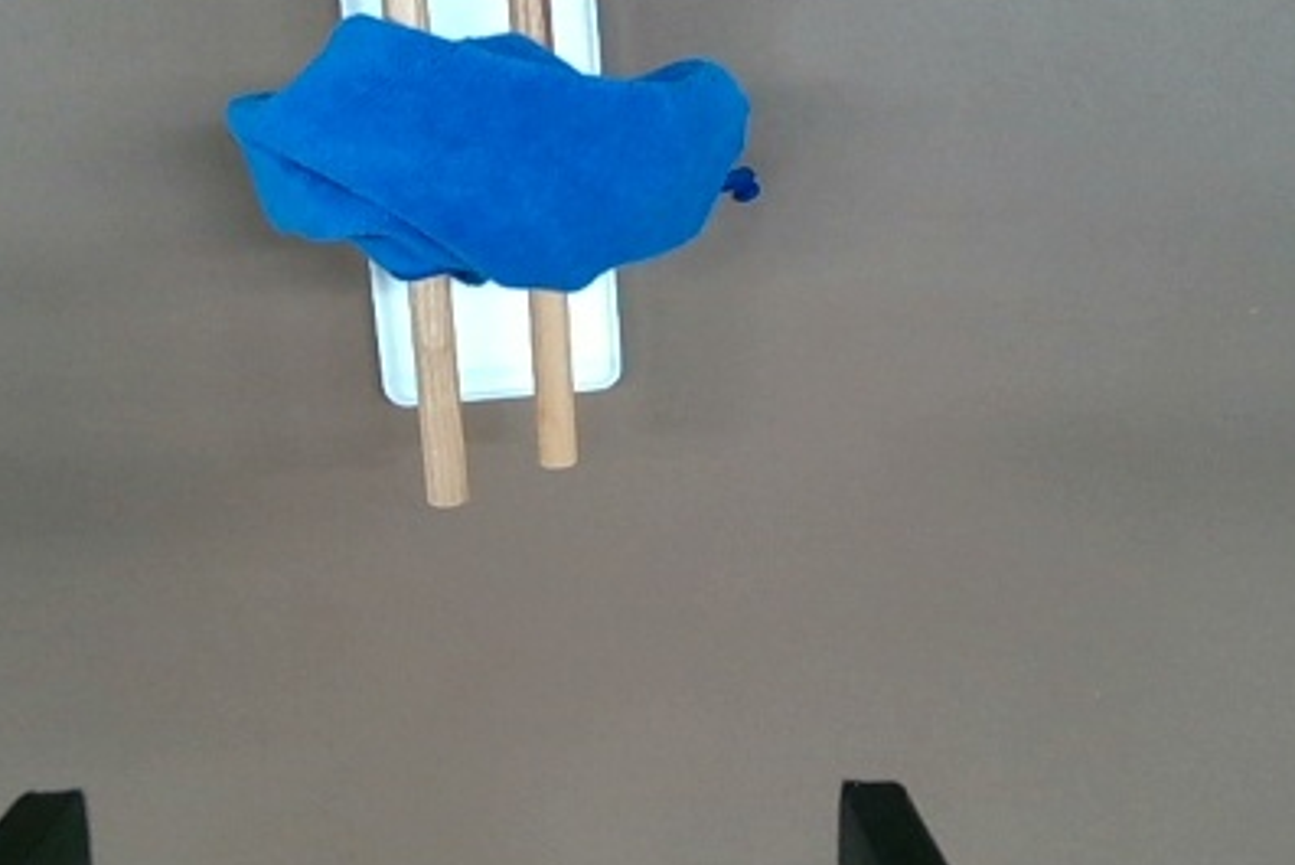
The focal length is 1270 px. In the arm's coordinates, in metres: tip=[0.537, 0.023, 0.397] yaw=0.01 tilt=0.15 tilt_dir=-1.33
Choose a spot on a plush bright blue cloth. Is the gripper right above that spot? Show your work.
Plush bright blue cloth: pixel (481, 161)
Where the gripper would land: (493, 258)
Error right in the image ≈ 0.000 m
Error up in the image ≈ 0.058 m
Image right, in the arm's axes = (cos(yaw), sin(yaw)) = (cos(0.01), sin(0.01)) = (1.000, 0.010)
Image up, in the arm's axes = (-sin(yaw), cos(yaw)) = (-0.010, 1.000)
Move = error right × image right + error up × image up = 0.000 × (1.000, 0.010) + 0.058 × (-0.010, 1.000) = (-0.001, 0.058) m
Target = tip + move = (0.537, 0.023) + (-0.001, 0.058) = (0.536, 0.081) m
Distance to move = √((-0.001)² + 0.058²) = 0.058 m
Lined up (within 0.02 m)? 0.058 ≥ 0.02, so no
